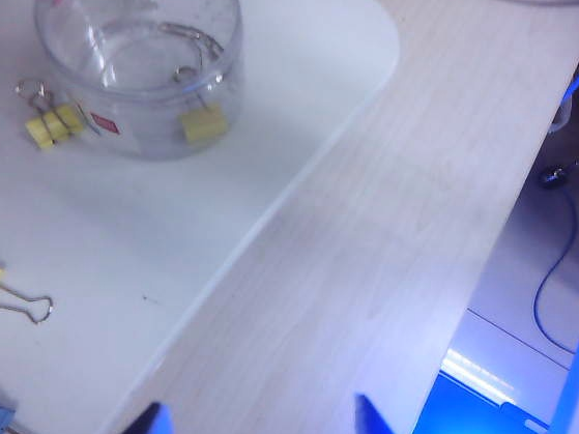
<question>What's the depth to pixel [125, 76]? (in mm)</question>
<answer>Pixel [125, 76] lies at roughly 295 millimetres from the camera.</answer>
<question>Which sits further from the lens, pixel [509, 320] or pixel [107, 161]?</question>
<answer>Measured from the camera, the farther of pixel [107, 161] and pixel [509, 320] is pixel [509, 320].</answer>
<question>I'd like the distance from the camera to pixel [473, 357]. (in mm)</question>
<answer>In camera coordinates, pixel [473, 357] has a depth of 1073 millimetres.</answer>
